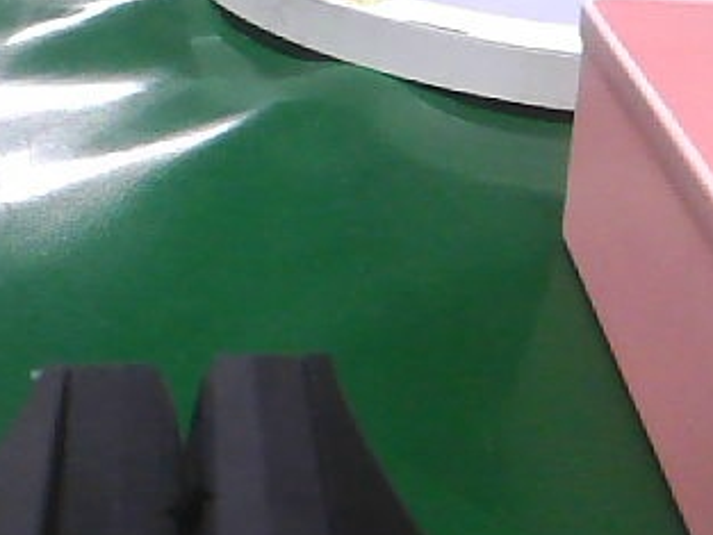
How far are pixel column 322, row 101 and pixel column 92, row 483 from each other?
(a) 9.8 in
(b) 19.7 in
=> b
Estimate depth: pixel column 381, row 520.
(a) 5.6 in
(b) 3.9 in
=> b
Tell me how far into the scene pixel column 322, row 101 sits, measured from the camera.
(a) 23.2 in
(b) 12.0 in
(c) 44.7 in
=> a
Which is closest to the camera between pixel column 686, row 96 and pixel column 92, row 483?
(a) pixel column 686, row 96
(b) pixel column 92, row 483
=> b
Calculate the distance from pixel column 151, row 326 to pixel column 358, row 240.
(a) 2.8 in
(b) 1.8 in
(c) 4.1 in
=> c
For this image, is pixel column 151, row 326 less than 34 in away from the camera?
(a) No
(b) Yes
=> b
How far is pixel column 281, row 247 from where the picture was taken?
(a) 29.2 in
(b) 11.3 in
(c) 18.2 in
(d) 47.1 in
=> c
